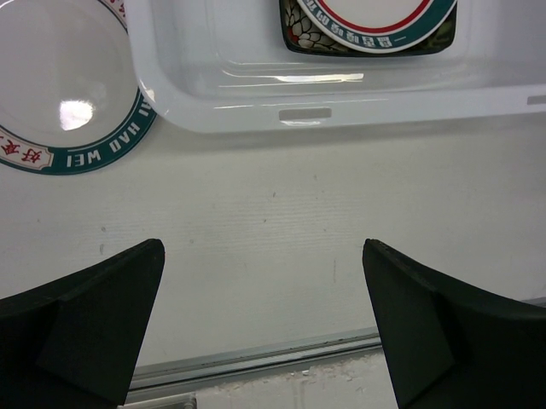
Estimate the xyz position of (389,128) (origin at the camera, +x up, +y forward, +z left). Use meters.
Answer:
(0.096, 0.397, -0.136)

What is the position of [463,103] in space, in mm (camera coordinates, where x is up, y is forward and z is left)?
(80, 252, -144)

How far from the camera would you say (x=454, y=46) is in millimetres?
393

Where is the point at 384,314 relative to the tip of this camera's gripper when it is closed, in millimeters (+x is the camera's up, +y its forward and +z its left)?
(-23, -26, -46)

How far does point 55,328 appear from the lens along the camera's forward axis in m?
0.077

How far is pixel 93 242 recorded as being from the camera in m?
0.349

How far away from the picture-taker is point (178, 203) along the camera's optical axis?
36.0 cm

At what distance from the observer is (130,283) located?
11.7 cm

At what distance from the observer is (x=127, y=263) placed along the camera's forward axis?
11.4 cm

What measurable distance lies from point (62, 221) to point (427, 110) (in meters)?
0.355

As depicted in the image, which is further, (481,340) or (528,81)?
(528,81)

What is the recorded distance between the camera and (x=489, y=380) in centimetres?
6.6

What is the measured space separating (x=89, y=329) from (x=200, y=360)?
34.7cm

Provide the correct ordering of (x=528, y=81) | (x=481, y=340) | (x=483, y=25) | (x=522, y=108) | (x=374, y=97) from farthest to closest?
(x=528, y=81) → (x=483, y=25) → (x=522, y=108) → (x=374, y=97) → (x=481, y=340)

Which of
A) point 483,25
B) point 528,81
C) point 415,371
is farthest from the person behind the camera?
point 528,81

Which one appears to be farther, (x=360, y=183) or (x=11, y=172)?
(x=360, y=183)

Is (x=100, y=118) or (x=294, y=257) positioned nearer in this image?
(x=100, y=118)

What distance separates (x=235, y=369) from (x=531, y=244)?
0.452 meters

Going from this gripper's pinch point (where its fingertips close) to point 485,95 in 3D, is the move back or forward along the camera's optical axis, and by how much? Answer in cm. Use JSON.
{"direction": "forward", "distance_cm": 10.5}

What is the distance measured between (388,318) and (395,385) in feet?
0.072

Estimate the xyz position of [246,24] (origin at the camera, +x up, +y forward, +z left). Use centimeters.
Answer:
(18.8, 33.7, 3.0)

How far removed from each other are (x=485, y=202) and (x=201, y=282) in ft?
1.266

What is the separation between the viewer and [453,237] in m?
0.447

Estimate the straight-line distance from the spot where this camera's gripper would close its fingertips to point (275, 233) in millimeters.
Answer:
242

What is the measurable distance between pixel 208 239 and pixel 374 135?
0.749 feet

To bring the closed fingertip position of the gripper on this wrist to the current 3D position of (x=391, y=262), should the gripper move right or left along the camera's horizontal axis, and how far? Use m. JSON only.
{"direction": "right", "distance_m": 0.046}

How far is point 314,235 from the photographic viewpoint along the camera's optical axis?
40.2cm
